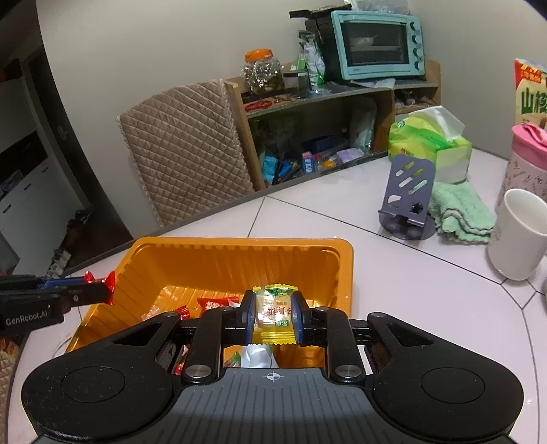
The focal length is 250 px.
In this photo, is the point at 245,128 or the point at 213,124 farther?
the point at 213,124

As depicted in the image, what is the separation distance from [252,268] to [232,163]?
2.574 feet

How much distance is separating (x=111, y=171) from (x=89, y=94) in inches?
16.47

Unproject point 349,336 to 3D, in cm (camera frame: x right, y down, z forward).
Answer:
(2.4, 3.2, 7.5)

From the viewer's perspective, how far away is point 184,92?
78.9 cm

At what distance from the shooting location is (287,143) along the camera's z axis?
1168 millimetres

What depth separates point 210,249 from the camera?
276mm

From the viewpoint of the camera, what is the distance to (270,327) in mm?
128

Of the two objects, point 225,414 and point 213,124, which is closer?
point 225,414

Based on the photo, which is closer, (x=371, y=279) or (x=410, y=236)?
(x=371, y=279)

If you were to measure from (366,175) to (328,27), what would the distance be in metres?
0.73

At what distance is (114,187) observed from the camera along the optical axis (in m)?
1.12

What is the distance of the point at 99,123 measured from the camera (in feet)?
2.97

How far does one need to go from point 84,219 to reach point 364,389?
122.25 inches

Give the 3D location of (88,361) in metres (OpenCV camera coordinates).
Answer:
(-0.051, 0.035, 0.051)

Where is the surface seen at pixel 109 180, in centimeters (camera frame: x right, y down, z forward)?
(-83.4, -28.7, 109.3)

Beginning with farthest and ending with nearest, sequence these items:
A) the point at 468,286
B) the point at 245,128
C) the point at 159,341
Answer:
the point at 245,128
the point at 468,286
the point at 159,341

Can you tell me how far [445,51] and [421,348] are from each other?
1.23 m

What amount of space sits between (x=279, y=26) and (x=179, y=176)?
822mm

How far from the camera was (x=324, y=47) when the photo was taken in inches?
31.51

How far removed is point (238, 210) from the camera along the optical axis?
0.44 m

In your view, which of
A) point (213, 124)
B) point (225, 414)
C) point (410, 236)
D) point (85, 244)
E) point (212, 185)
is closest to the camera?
point (225, 414)

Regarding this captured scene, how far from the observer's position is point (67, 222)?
83.95 inches
